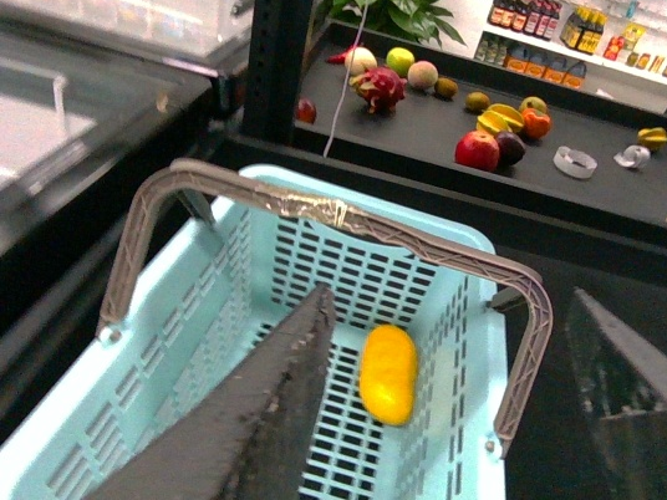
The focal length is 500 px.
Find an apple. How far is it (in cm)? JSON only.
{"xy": [477, 148], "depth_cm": 106.5}
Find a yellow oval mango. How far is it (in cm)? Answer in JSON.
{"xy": [388, 368], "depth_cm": 54.4}
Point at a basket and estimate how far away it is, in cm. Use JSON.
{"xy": [230, 275], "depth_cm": 51.1}
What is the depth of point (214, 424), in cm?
6.6
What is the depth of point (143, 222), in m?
0.32
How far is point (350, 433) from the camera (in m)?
0.53
